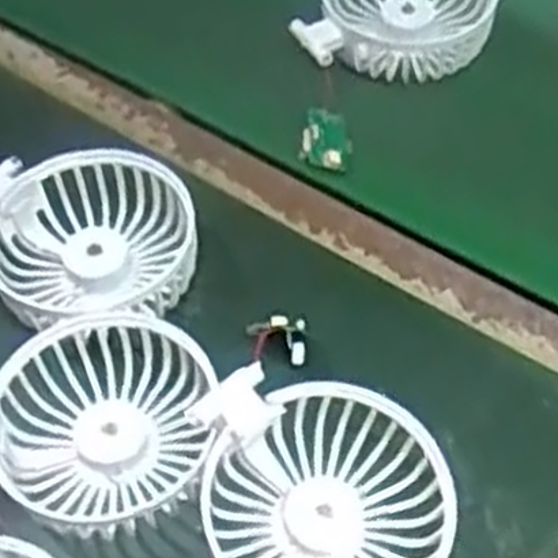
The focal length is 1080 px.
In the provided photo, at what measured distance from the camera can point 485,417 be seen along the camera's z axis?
422 millimetres

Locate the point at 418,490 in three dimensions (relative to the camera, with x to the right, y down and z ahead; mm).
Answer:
(53, 80, 399)

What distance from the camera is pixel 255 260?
0.478 meters

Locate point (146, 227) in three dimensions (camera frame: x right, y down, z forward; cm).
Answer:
(-5.8, -2.2, 47.8)

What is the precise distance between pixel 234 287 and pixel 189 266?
0.022 m

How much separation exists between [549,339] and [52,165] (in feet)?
0.741

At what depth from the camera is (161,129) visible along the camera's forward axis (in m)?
0.533

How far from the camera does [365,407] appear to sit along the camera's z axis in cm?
40.0

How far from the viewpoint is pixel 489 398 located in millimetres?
427

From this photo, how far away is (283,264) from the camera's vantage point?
47.5 cm

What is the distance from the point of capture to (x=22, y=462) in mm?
417

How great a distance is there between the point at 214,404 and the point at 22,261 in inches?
5.46

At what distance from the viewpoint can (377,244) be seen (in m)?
0.492

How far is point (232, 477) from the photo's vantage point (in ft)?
1.302

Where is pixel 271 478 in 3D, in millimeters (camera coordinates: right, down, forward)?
(-3, 75, 401)

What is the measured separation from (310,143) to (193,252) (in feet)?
0.295
